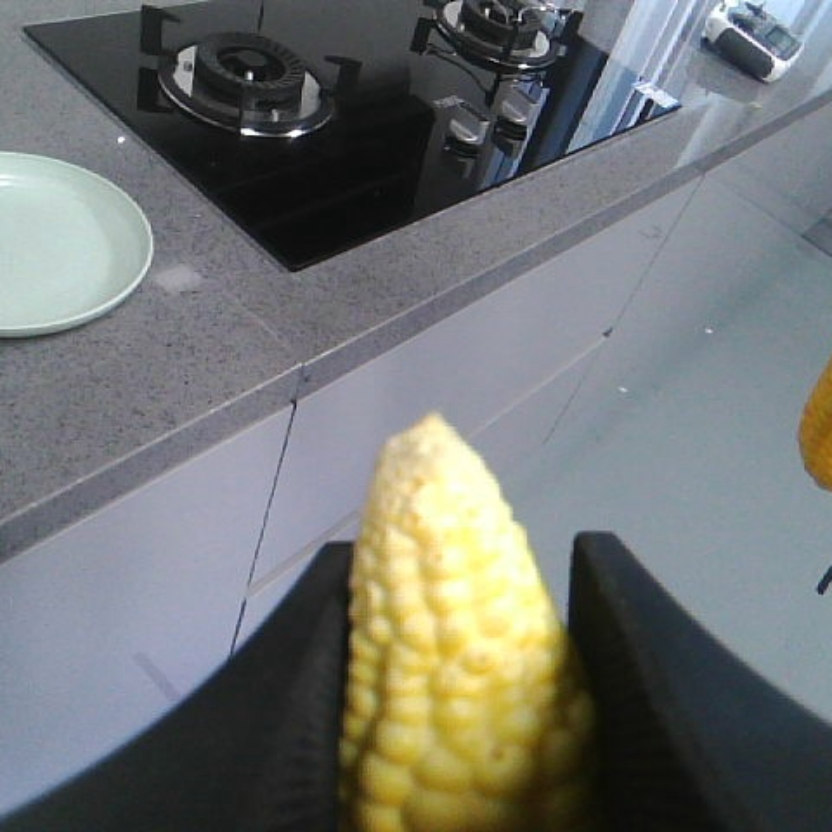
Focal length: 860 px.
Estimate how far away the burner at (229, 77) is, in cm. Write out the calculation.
Actual span ≈ 16.8 cm
Endpoints: (169, 57), (332, 111)
Span in the image = √((332 - 169)² + (111 - 57)²) = 172 px
Depth = focal length × actual span / span in the image = 860 × 16.8 / 172 = 84.0 cm
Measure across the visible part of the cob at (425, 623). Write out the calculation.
Actual span ≈ 2.2 cm
Endpoints: (351, 623), (560, 623)
Span in the image = 560 - 351 = 209 px
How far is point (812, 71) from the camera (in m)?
1.484
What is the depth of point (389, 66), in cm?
103.3
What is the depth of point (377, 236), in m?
0.804
